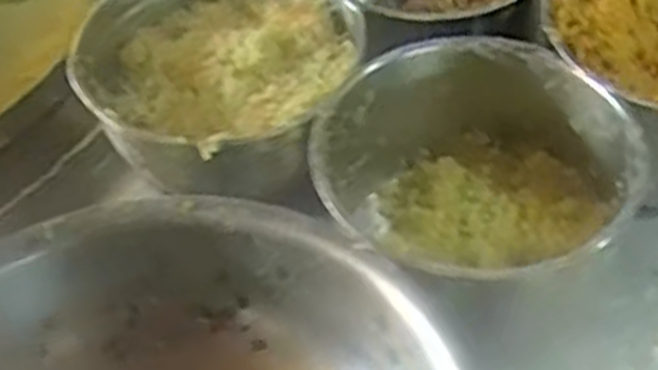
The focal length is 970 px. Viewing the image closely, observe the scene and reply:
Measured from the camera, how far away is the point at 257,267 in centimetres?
64.3

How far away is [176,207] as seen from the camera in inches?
25.04

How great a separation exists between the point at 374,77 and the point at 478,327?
0.631 feet

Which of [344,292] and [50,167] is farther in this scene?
[50,167]

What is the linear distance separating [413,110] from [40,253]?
0.930 feet

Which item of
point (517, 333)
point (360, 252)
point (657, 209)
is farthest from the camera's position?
point (657, 209)

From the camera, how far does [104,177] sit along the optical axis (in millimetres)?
748

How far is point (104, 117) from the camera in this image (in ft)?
2.24

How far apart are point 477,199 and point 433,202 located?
3.4cm

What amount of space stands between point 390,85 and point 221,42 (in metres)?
0.17

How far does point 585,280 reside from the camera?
26.17 inches

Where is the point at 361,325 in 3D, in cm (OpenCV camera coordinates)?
(2.1, 8.7, 60.5)

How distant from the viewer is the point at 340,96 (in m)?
0.69

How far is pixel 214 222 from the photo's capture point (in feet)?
2.08

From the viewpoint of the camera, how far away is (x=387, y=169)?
2.432 feet

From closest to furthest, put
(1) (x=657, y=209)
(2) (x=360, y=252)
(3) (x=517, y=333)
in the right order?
(2) (x=360, y=252), (3) (x=517, y=333), (1) (x=657, y=209)

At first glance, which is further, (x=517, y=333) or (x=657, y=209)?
(x=657, y=209)

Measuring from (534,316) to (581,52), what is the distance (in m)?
0.20

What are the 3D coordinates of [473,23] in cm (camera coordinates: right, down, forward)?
(11.0, -12.3, 74.1)

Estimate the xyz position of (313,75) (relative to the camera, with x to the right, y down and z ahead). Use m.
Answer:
(-0.011, -0.080, 0.710)

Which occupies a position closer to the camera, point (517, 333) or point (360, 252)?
point (360, 252)

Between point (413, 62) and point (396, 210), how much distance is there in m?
0.12

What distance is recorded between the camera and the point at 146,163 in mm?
721
